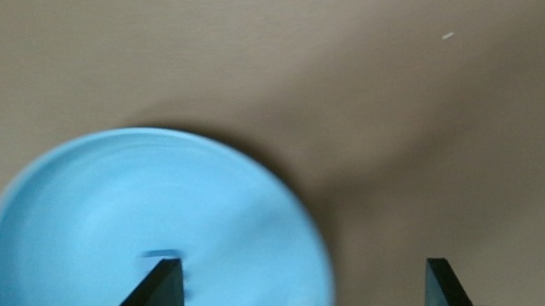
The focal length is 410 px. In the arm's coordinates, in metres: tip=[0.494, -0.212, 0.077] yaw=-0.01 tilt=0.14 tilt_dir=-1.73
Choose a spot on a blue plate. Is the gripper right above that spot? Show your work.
Blue plate: at (114, 202)
Where the gripper would land: (317, 184)
Error right in the image ≈ -0.120 m
Error up in the image ≈ -0.007 m
Image right, in the arm's axes = (cos(yaw), sin(yaw)) = (cos(-0.01), sin(-0.01)) = (1.000, -0.010)
Image up, in the arm's axes = (-sin(yaw), cos(yaw)) = (0.010, 1.000)
Move = error right × image right + error up × image up = -0.120 × (1.000, -0.010) + (-0.007) × (0.010, 1.000) = (-0.120, -0.006) m
New position = tip + move = (0.494, -0.212) + (-0.120, -0.006) = (0.374, -0.218) m
Distance to move = √((-0.120)² + (-0.006)²) = 0.120 m
Lined up (within 0.02 m)? 0.120 ≥ 0.02, so no
